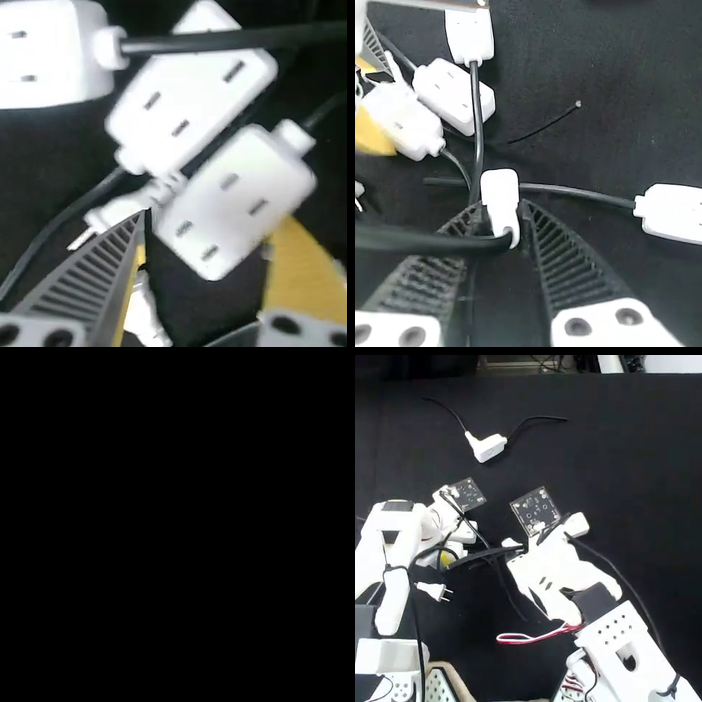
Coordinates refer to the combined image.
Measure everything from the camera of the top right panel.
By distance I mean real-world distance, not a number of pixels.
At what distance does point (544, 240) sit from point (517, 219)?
20 mm

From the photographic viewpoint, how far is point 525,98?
0.727ft

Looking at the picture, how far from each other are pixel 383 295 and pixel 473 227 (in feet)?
0.119

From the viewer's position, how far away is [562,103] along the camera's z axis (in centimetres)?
22.0

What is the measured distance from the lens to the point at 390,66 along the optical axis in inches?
8.35

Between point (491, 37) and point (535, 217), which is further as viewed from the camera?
point (491, 37)

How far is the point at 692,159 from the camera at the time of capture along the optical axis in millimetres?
209

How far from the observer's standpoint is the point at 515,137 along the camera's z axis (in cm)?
21.5

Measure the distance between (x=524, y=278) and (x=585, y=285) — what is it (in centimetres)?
11.0

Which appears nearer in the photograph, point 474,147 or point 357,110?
point 357,110

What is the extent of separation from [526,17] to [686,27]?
0.374ft

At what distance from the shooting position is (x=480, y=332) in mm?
186

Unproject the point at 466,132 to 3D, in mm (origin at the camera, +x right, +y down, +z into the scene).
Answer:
(-39, -26, 206)

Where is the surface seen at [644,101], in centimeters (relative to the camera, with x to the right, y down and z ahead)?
(7.7, -4.9, 22.0)

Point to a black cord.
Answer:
(477, 108)

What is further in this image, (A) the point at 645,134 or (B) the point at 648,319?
(A) the point at 645,134

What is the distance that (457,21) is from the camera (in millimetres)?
212

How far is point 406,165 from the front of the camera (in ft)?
0.692
